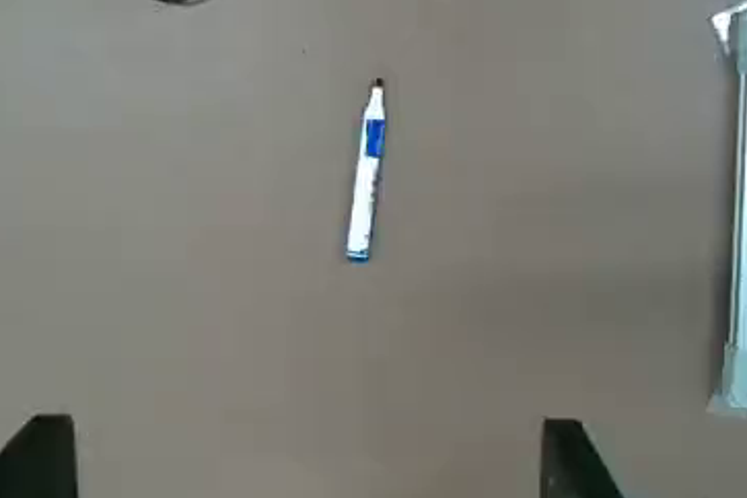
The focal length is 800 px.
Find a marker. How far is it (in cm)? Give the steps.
Pixel: (363, 175)
Endpoints: (356, 262), (379, 78)
Size in pixels = sqrt((379 - 356)^2 + (262 - 78)^2) = 185 px
True size ≈ 13.8 cm
Depth = focal length * true size / size in pixels = 800 * 13.8 / 185 = 59.7 cm
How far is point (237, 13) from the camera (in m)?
0.60
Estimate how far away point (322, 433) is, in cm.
61.9
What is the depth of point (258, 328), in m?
0.61
